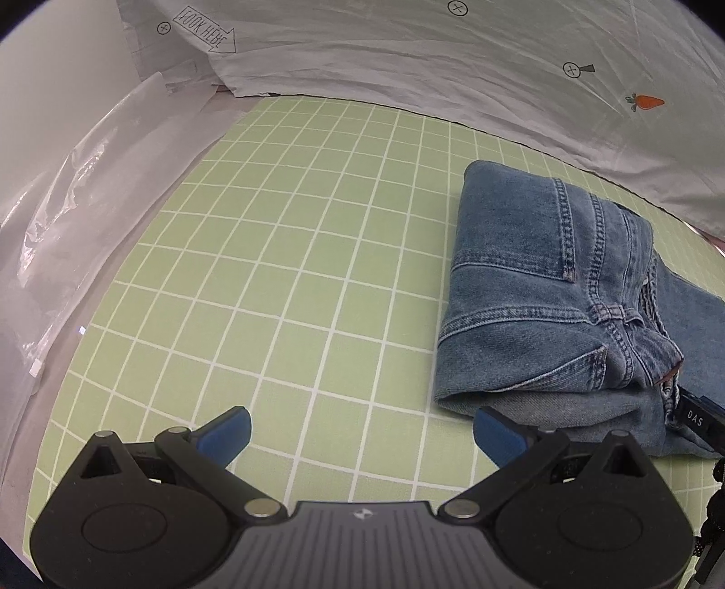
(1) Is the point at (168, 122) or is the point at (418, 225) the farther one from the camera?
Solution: point at (168, 122)
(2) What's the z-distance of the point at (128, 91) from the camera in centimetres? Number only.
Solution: 39.1
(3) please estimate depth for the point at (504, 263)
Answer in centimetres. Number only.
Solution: 22.0
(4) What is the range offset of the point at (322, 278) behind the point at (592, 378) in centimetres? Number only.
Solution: 8.0
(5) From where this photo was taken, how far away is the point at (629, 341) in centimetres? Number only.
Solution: 21.1
